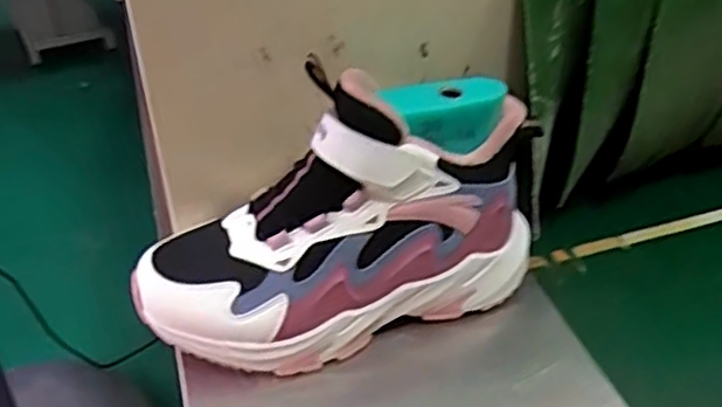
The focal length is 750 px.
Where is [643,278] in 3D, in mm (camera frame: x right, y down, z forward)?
(203, 54, 537)

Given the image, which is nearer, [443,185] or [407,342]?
[443,185]

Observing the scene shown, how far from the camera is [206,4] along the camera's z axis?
0.52 m

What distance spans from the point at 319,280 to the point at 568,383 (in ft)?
0.51

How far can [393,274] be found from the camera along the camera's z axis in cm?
43.3

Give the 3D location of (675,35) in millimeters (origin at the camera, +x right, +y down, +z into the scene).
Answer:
(212, -113, 503)

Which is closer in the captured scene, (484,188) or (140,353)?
(484,188)

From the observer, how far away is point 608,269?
54.5cm

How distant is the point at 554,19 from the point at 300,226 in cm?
20.1

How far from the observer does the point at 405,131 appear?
15.72 inches

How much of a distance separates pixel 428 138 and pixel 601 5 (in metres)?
0.15

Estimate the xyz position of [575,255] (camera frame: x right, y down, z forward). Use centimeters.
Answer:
(16.1, 3.9, 55.9)

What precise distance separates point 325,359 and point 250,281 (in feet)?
0.21

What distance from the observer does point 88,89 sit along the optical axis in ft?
6.55

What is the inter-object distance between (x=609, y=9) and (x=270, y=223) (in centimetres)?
25.3

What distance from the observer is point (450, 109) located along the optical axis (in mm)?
417

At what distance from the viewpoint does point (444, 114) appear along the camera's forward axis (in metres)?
0.42

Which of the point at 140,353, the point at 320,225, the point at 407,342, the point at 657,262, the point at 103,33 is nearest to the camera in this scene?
the point at 320,225

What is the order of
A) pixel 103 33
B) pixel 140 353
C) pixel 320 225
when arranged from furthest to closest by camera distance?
pixel 103 33, pixel 140 353, pixel 320 225

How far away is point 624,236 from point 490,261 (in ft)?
0.55

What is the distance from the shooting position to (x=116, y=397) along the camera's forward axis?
1.32 meters

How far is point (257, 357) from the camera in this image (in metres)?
0.42
